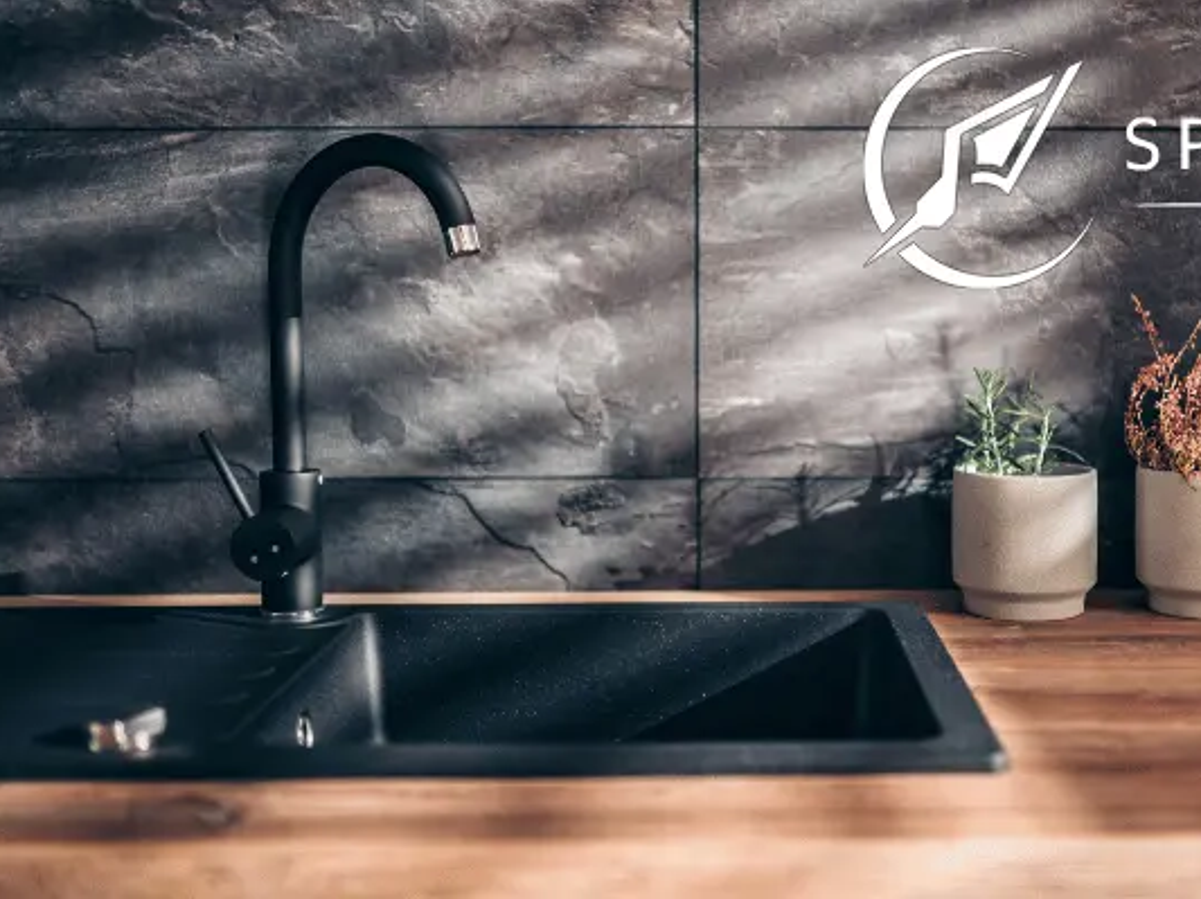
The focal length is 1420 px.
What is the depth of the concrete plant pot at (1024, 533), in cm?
131.0
